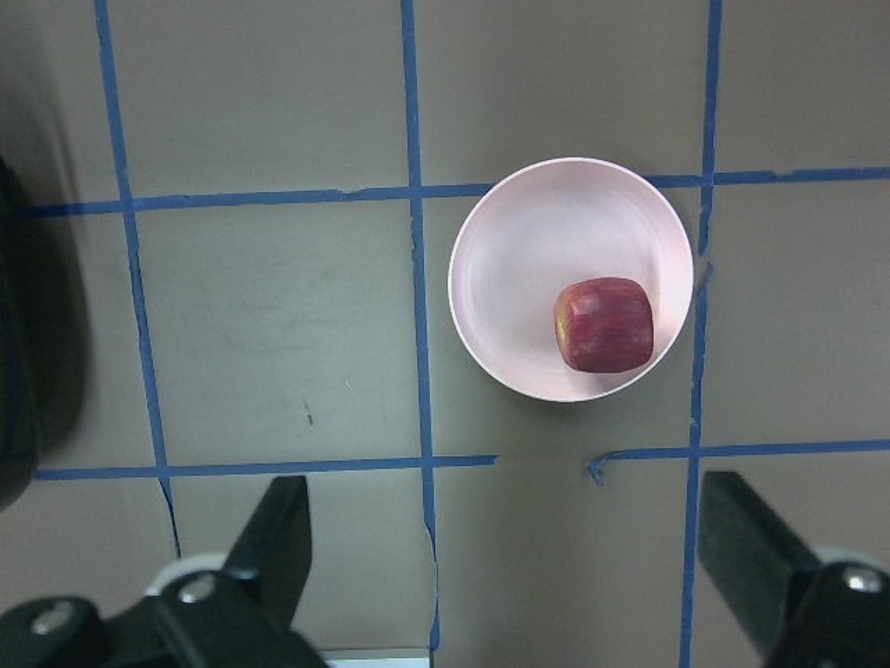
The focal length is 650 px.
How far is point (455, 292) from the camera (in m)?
0.526
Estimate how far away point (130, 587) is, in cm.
60.8
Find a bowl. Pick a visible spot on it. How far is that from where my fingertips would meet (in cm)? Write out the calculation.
Where the fingertips would meet: at (503, 489), depth ≈ 15.9 cm
Bowl: at (566, 221), depth ≈ 53.2 cm
Forward = object depth - fingertip depth = 53.2 - 15.9 = 37.3 cm
Right of the fingertips ≈ 7.9 cm
Down from the fingertips ≈ -12.8 cm
Total distance = √(forward² + right² + down²) = √(37.3² + 7.9² + (-12.8)²) = 40.2 cm
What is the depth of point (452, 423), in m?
0.574
